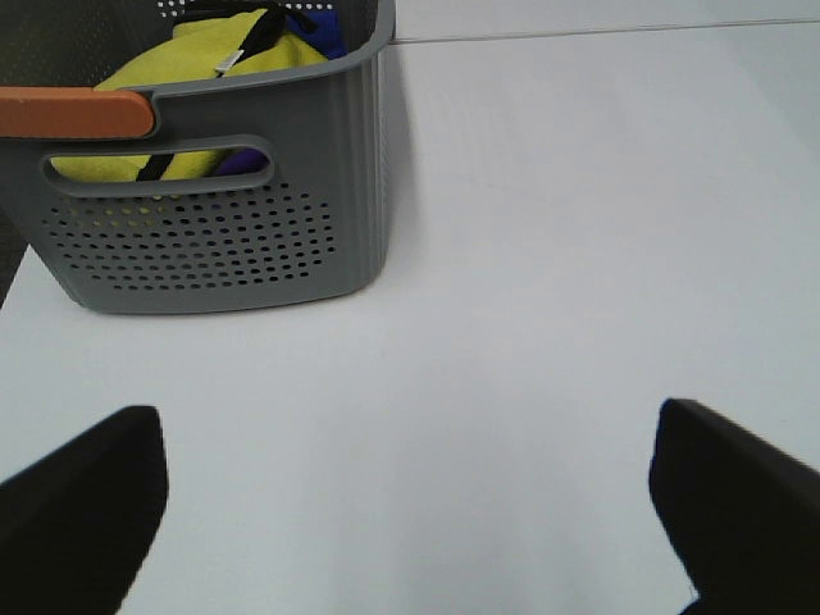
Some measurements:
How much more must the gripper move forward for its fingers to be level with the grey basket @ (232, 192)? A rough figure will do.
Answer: Looks like 24 centimeters.
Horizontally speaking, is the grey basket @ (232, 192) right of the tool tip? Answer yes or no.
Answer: no
